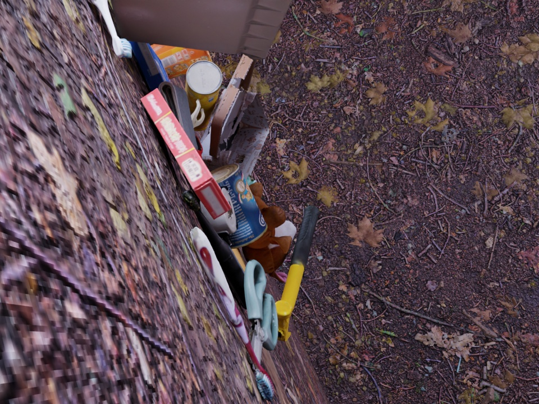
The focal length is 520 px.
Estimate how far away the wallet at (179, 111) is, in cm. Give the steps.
Edges: (159, 84), (199, 146)
True size: about 10.4 cm
Size in the image = sqrt((199 - 159)^2 + (146 - 84)^2) = 74 px
Depth = focal length * true size / size in the image = 520 * 10.4 / 74 = 73.1 cm
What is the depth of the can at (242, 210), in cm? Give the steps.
Edges: (229, 164), (249, 244)
True size: about 12.6 cm
Size in the image = sqrt((249 - 229)^2 + (244 - 164)^2) = 82 px
Depth = focal length * true size / size in the image = 520 * 12.6 / 82 = 79.9 cm
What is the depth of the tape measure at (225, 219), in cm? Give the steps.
Edges: (201, 203), (222, 233)
True size: about 5.0 cm
Size in the image = sqrt((222 - 201)^2 + (233 - 203)^2) = 37 px
Depth = focal length * true size / size in the image = 520 * 5.0 / 37 = 70.3 cm
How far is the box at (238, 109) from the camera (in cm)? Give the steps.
Edges: (253, 60), (207, 165)
True size: about 22.2 cm
Size in the image = sqrt((253 - 207)^2 + (165 - 60)^2) = 115 px
Depth = focal length * true size / size in the image = 520 * 22.2 / 115 = 100.4 cm
